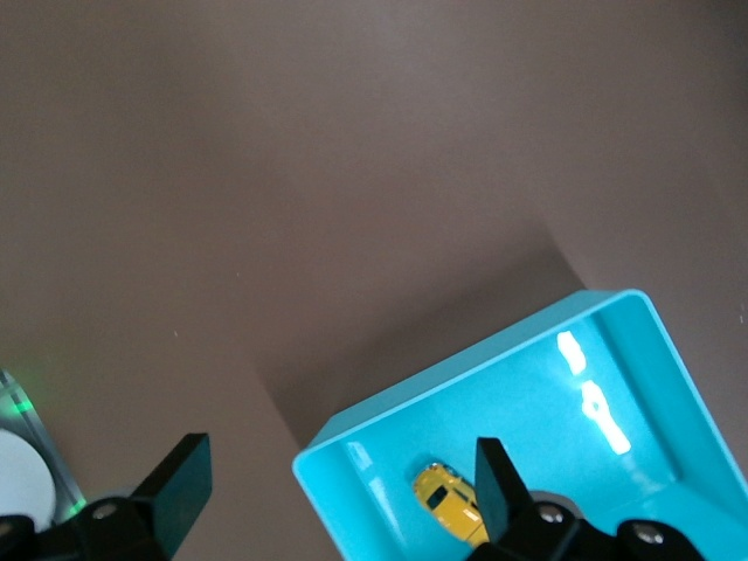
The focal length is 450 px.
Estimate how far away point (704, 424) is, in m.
0.36
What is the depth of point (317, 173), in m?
0.46
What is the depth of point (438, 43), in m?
0.43
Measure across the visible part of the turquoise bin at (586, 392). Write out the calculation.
Physical size ≈ 32.6 cm
Edges: (325, 426), (714, 426)
Size in pixels = 714 - 325 = 389 px
